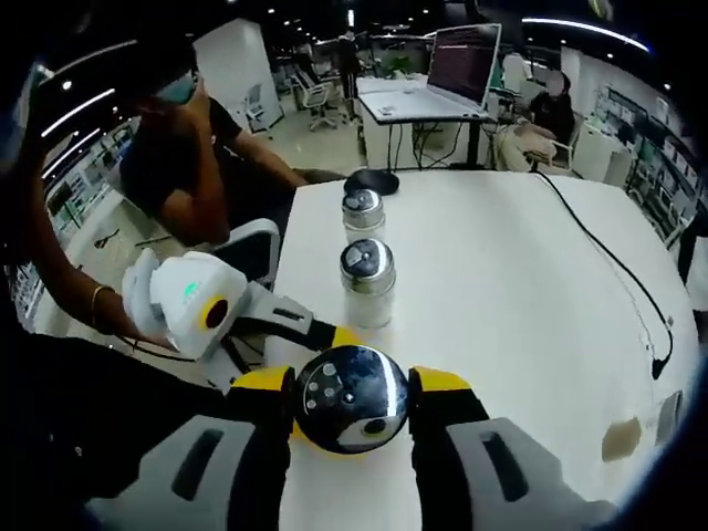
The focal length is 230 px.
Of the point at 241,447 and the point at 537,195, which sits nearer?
the point at 241,447

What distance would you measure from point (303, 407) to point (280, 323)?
0.095 m

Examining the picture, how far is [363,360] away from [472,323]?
0.172 m

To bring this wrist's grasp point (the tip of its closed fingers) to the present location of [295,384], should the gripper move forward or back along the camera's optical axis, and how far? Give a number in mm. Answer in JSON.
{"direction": "back", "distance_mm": 23}

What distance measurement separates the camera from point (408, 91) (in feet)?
1.931

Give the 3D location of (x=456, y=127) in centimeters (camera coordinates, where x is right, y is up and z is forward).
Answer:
(90.4, 118.1, 160.8)

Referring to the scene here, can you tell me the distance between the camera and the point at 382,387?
0.332 feet

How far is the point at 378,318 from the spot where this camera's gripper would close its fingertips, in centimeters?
9.8

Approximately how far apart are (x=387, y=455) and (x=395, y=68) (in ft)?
10.233

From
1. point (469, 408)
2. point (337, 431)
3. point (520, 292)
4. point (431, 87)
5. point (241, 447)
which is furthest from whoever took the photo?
point (431, 87)

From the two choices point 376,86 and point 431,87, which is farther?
point 376,86

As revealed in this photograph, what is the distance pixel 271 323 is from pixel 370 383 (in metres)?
0.108

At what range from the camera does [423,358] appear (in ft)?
0.693

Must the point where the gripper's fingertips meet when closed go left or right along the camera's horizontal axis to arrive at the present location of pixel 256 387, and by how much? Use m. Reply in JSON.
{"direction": "left", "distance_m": 0.051}

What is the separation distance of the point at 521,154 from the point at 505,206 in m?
1.590

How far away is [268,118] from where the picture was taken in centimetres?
348.0

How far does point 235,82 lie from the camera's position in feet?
8.212

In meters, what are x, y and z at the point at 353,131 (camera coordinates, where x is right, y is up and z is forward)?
(0.028, 1.906, 2.935)

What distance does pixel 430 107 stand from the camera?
1.401ft

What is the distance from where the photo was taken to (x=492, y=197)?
0.368 m

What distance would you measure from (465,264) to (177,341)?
0.309 meters

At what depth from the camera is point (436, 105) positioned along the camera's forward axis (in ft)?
1.446

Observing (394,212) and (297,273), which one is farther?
(394,212)

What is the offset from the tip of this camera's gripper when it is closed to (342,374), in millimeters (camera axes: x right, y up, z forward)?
(-16, 1, -21)

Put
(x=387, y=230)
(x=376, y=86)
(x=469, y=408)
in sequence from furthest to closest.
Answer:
(x=376, y=86) → (x=387, y=230) → (x=469, y=408)

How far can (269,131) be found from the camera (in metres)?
3.720

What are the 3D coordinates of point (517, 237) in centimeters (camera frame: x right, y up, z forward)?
(26.2, 4.3, 29.9)
